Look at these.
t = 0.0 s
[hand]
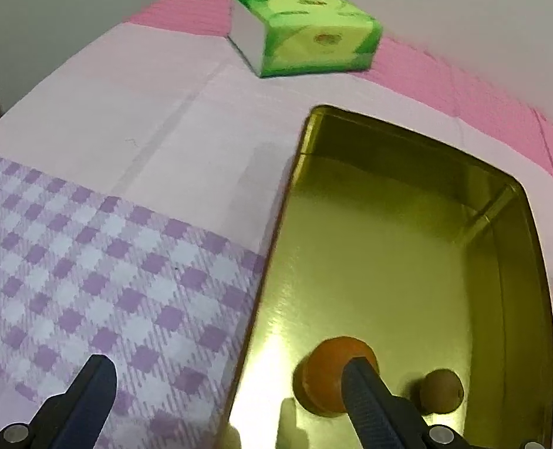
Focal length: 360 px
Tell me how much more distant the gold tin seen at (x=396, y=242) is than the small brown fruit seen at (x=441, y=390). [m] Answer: 0.075 meters more distance.
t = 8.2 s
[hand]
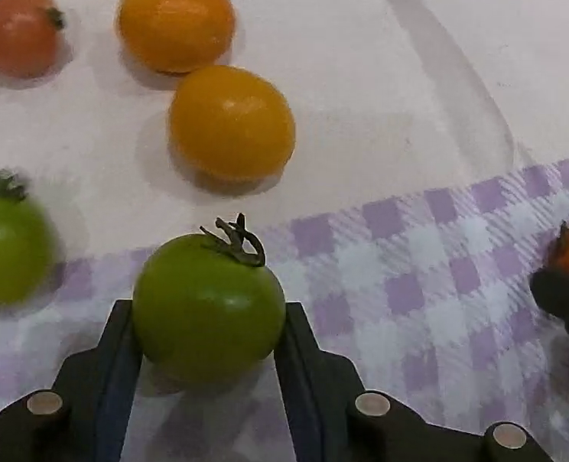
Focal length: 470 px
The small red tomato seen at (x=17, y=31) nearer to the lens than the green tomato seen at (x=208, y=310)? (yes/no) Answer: No
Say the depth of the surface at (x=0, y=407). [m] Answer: That's 0.113 meters.
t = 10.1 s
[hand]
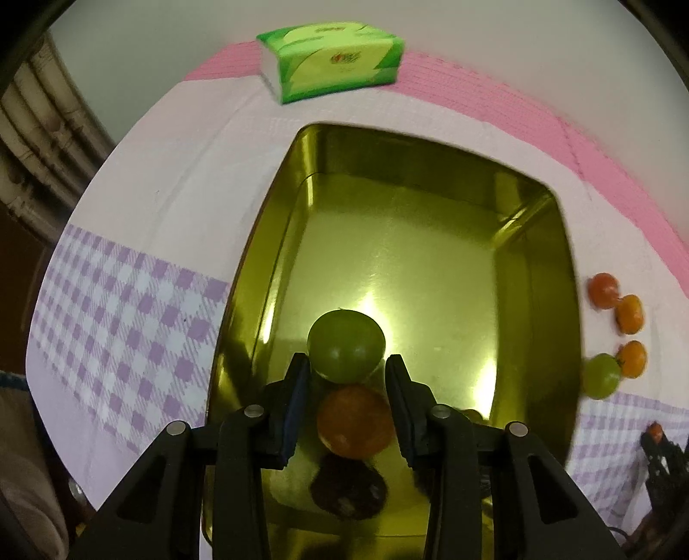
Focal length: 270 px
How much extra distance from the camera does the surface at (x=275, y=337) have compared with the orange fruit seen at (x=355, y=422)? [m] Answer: Roughly 0.041 meters.
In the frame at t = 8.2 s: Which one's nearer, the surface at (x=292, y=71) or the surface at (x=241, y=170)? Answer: The surface at (x=241, y=170), it seems.
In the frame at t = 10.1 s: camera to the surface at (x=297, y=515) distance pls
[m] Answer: I'd say 0.111 meters.
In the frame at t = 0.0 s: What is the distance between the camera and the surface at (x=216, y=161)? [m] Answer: Depth: 0.254 meters.
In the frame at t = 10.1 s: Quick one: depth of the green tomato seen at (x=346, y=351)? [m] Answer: Looks like 0.103 meters.
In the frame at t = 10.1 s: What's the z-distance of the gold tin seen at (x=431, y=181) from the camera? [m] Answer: Its depth is about 0.164 meters.
